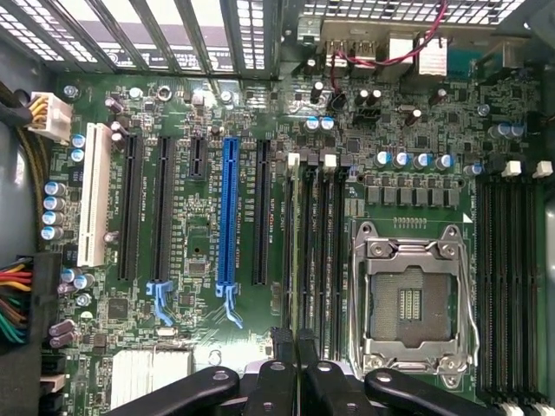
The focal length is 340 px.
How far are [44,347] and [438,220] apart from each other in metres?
0.26

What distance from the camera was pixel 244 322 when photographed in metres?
0.21

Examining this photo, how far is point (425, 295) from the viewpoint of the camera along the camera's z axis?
214mm

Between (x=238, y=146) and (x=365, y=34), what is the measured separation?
0.330ft

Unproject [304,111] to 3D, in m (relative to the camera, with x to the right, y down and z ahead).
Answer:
(0.018, -0.066, 0.222)

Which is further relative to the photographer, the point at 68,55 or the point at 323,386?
the point at 68,55

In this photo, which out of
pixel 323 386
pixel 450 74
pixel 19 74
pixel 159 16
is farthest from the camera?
pixel 450 74

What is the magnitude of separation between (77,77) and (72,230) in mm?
100

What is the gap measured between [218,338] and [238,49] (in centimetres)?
17.1

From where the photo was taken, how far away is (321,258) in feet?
0.70

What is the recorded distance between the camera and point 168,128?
0.719 feet

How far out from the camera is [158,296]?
199mm

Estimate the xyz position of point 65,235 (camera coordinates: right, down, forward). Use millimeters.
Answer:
(-132, 15, 211)

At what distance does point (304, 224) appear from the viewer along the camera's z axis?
0.22m

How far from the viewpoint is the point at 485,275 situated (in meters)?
0.22

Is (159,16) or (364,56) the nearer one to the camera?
(159,16)

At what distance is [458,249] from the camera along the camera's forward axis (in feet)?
0.70

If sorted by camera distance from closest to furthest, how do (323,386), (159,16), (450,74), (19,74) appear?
1. (323,386)
2. (159,16)
3. (19,74)
4. (450,74)

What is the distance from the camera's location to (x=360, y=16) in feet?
0.61

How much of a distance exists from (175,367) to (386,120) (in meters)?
0.20

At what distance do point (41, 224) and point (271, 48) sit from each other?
176mm

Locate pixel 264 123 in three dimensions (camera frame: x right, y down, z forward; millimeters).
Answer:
(-8, -57, 221)

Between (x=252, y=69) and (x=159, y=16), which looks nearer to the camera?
(x=159, y=16)
